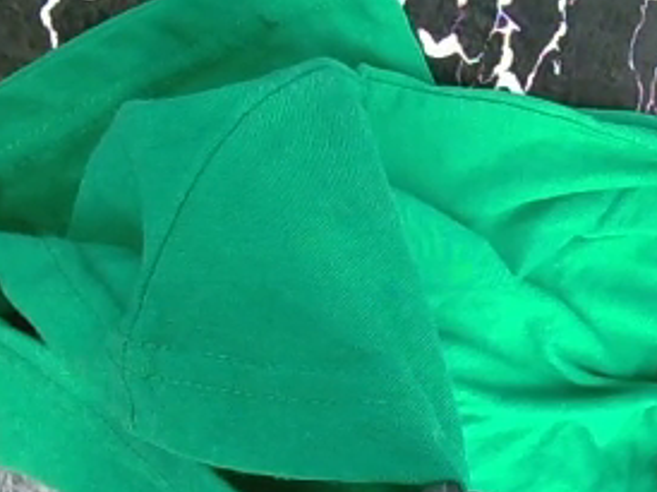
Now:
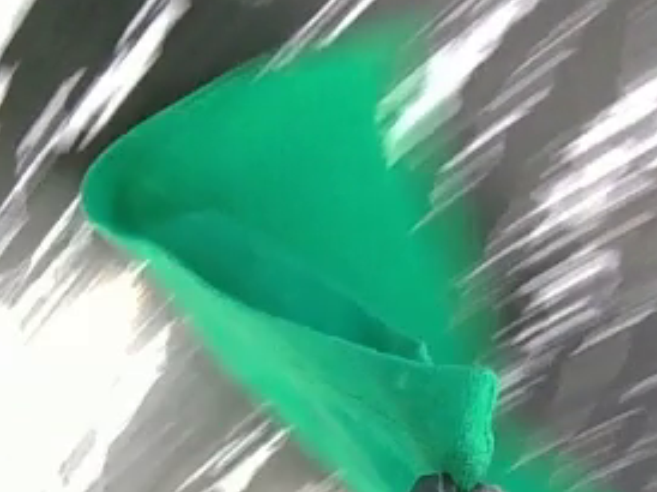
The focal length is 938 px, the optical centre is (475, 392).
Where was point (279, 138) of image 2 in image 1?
out of view
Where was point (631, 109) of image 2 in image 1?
out of view
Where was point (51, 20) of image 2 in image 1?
out of view
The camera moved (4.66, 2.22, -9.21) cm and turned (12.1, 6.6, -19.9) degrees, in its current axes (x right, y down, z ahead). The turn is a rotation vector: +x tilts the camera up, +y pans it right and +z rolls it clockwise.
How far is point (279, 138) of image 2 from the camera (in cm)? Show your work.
Same point in image 1: out of view, so can't triangulate
Estimated depth ~ 41.0 cm
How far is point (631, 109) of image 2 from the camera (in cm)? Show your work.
Same point in image 1: out of view, so can't triangulate
Estimated depth ~ 49.1 cm
